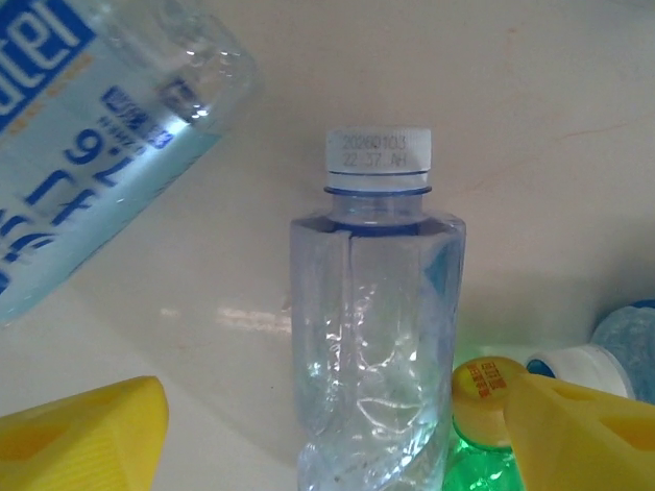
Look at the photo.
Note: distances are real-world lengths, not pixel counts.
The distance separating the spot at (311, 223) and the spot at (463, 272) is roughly 7.8 cm.
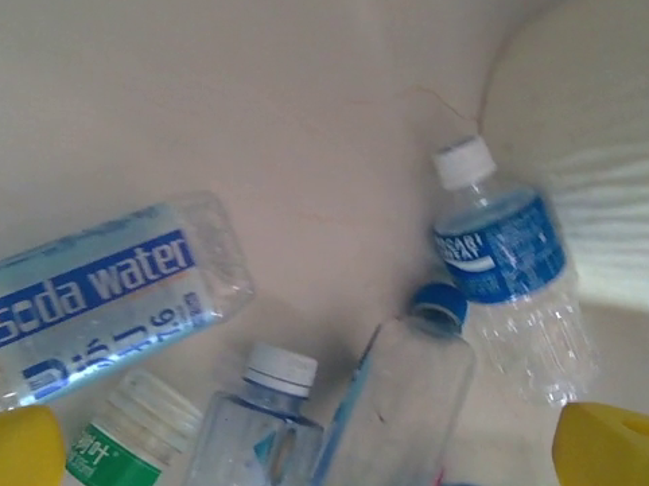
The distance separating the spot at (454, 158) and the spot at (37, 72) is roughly 21.4 cm.
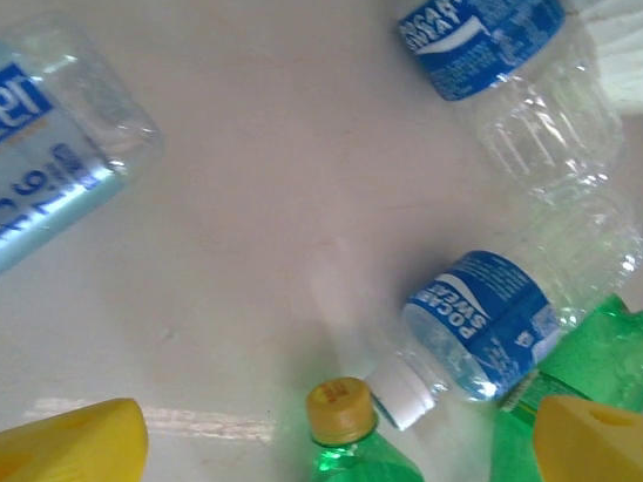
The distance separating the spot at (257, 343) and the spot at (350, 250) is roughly 6.5 cm.
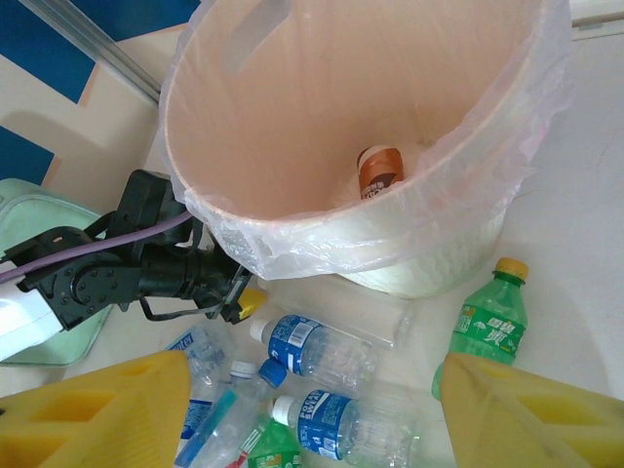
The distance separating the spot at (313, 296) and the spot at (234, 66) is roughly 29.5 cm.
